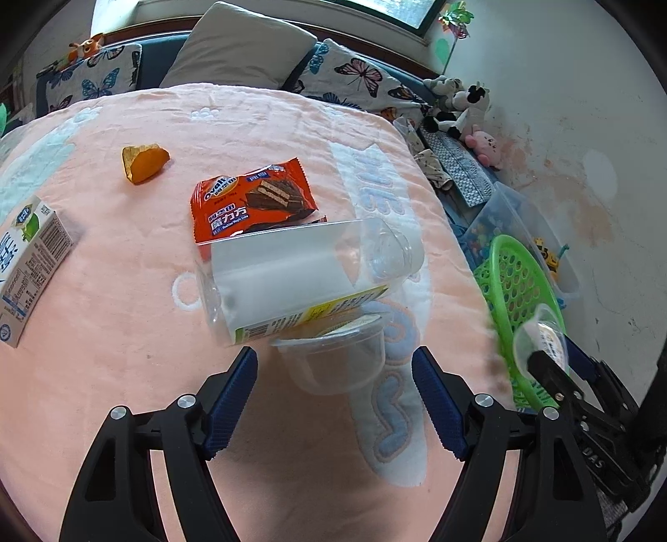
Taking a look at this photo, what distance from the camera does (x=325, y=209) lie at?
232 mm

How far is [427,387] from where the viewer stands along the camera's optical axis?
3.79 inches

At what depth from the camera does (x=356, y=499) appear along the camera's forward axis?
11.7 centimetres

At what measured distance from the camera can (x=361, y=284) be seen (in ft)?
0.665

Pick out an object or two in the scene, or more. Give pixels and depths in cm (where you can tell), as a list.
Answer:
- orange peel (144, 163): 16.8 cm
- white label (288, 284): 17.9 cm
- milk carton (29, 267)
- clear empty plastic cup (334, 363)
- orange snack wrapper (250, 204): 16.7 cm

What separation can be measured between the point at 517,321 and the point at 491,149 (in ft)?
2.855

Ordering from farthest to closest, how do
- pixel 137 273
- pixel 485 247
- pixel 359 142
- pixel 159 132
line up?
pixel 485 247
pixel 359 142
pixel 159 132
pixel 137 273

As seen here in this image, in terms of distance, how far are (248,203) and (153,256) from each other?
81 mm

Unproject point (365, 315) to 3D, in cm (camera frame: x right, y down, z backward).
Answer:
(2.5, 2.4, -18.8)

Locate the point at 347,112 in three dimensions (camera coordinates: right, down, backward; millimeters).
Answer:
(27, -311, -391)

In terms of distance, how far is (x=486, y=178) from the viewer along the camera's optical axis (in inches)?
32.07

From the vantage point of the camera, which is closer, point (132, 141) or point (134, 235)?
point (134, 235)

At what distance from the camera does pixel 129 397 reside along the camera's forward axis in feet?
0.341

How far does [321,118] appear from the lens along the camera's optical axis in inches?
13.29

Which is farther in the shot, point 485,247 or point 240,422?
point 485,247

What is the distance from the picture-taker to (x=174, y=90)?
279 mm

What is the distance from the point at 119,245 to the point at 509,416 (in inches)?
9.70

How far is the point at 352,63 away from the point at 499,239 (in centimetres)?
96.5
